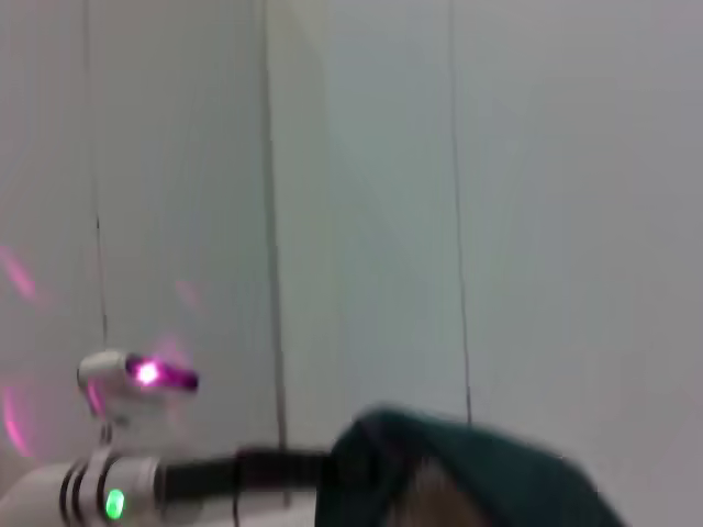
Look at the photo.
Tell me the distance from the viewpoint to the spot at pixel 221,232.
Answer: 4.7ft.
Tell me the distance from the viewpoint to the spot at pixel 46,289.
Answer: 4.4ft.
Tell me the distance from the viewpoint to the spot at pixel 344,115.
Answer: 3.5ft.
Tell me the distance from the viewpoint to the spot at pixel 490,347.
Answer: 2.5ft.
